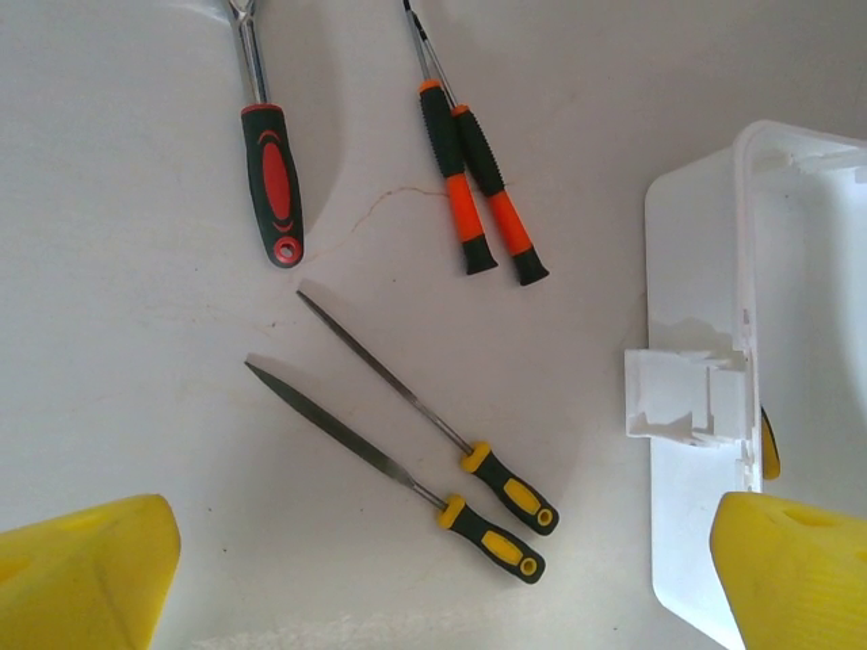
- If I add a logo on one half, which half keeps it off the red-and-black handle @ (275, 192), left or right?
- Right
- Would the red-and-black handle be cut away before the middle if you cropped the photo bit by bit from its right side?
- No
